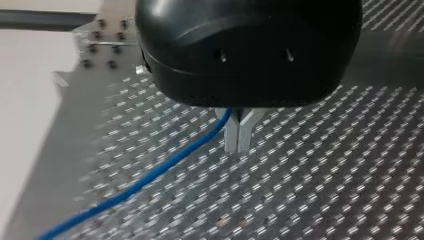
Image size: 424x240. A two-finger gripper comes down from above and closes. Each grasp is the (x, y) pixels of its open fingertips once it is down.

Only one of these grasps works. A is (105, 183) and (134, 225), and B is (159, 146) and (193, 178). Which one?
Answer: B

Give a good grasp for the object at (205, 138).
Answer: [[170, 149], [188, 169]]

